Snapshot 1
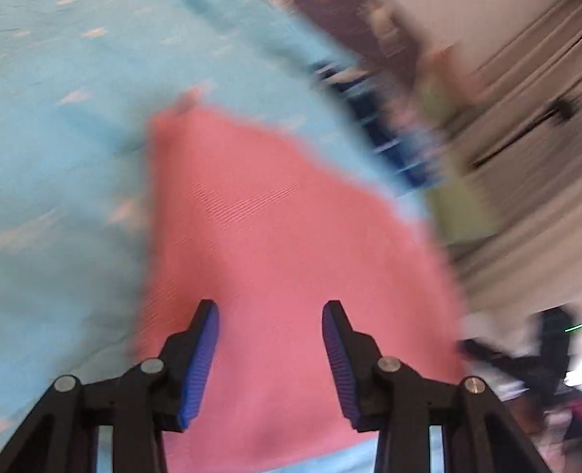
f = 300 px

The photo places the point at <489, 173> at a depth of 122.1 cm.
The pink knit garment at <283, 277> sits 17.4 cm from the camera.
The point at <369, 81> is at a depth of 54.5 cm.
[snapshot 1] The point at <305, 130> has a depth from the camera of 35.2 cm.
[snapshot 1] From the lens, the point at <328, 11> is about 84.8 cm away.
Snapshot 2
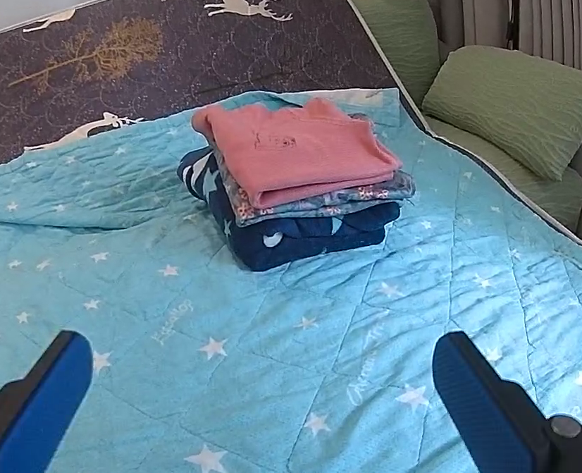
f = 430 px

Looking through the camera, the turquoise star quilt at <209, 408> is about 33.3 cm away.
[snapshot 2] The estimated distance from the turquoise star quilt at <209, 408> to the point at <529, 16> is 128.3 cm.
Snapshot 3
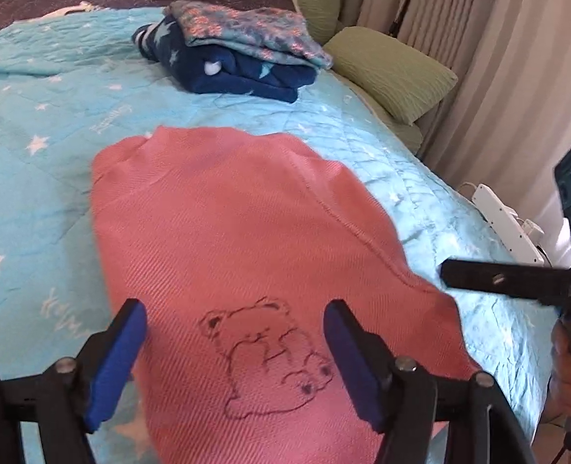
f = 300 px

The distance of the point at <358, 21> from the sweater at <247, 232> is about 146.5 cm.
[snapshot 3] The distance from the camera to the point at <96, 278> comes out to 14.9 cm.
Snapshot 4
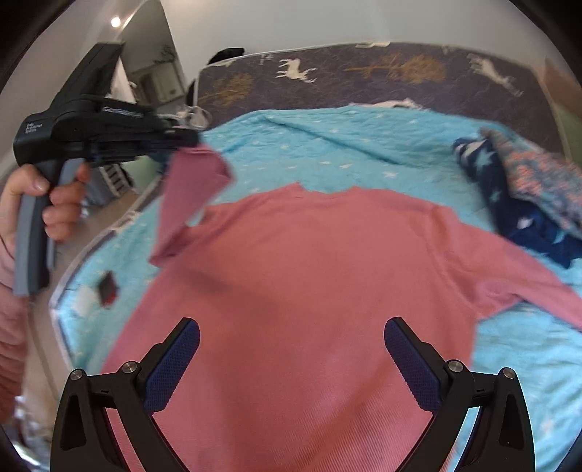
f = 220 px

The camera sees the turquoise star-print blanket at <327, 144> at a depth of 62.4 cm.
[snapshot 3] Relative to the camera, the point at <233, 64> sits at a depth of 34.4 cm.
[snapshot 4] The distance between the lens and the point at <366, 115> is 60.2 cm.
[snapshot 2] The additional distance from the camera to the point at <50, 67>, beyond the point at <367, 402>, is 66.4 cm.
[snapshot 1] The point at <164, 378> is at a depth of 7.1 cm.
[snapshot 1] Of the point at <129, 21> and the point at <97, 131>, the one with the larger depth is the point at <129, 21>.
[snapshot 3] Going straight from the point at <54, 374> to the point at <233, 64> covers 38.7 cm.
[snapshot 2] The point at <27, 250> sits 70.4 cm from the camera.
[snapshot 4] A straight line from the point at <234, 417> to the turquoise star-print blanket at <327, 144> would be 69.1 cm long.
